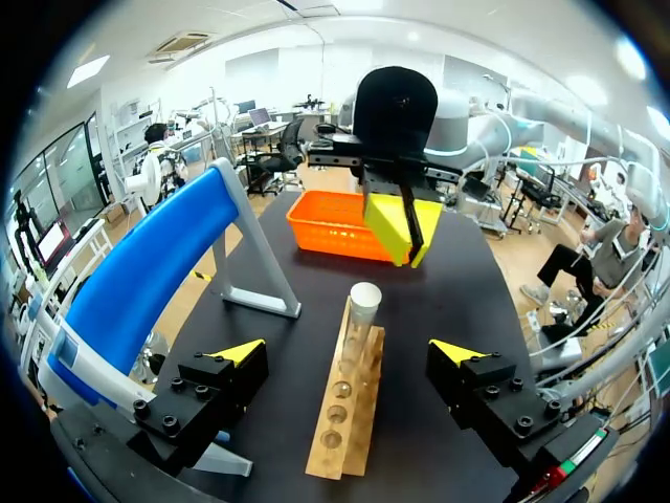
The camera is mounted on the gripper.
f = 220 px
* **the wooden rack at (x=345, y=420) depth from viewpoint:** 0.19m
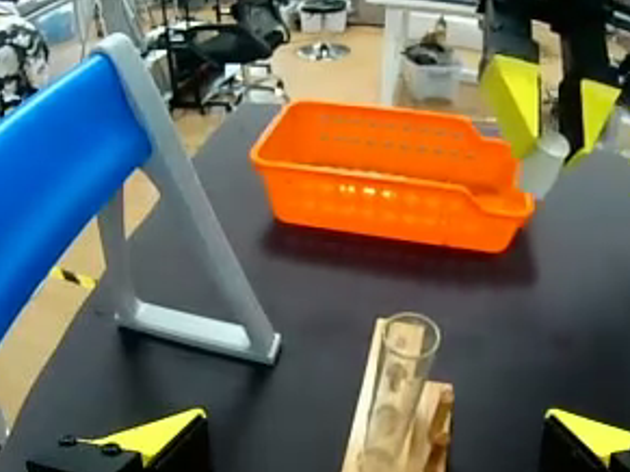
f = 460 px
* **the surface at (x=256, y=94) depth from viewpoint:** 2.51m
